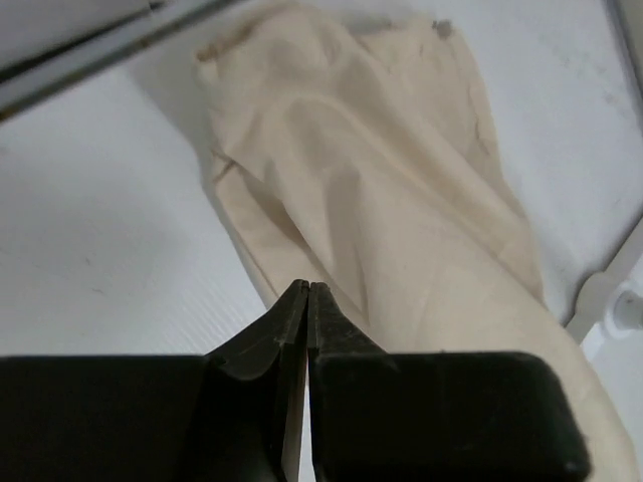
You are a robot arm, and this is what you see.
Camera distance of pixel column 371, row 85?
21.2 centimetres
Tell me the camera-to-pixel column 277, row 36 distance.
19.4 centimetres
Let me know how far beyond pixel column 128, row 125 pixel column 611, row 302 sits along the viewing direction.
13.2 centimetres
